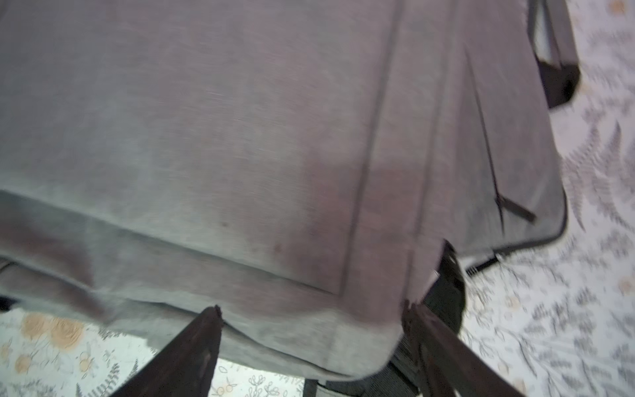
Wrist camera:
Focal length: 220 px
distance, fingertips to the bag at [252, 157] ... 9 cm
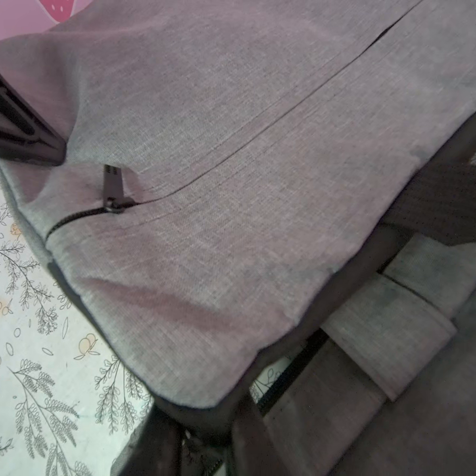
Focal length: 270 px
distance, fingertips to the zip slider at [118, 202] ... 7 cm
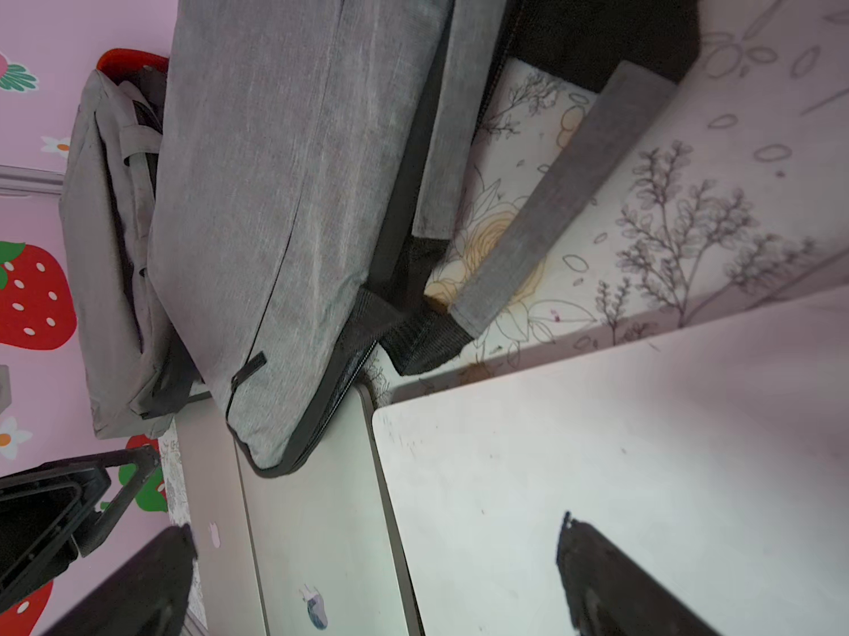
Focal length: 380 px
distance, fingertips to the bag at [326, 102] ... 19 cm
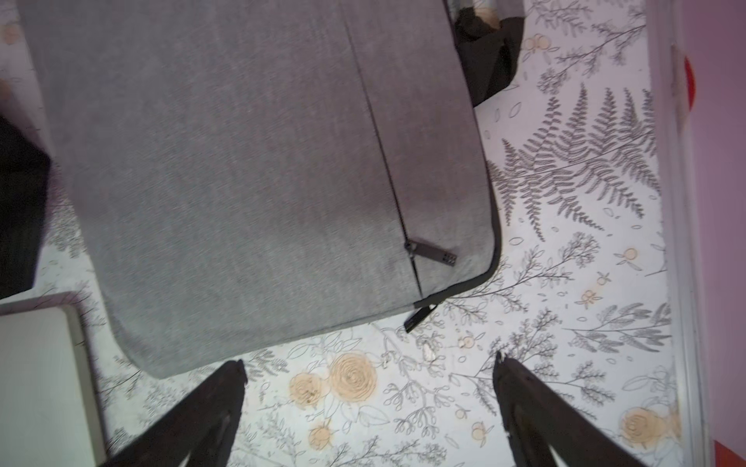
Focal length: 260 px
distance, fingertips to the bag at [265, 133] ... 15 cm
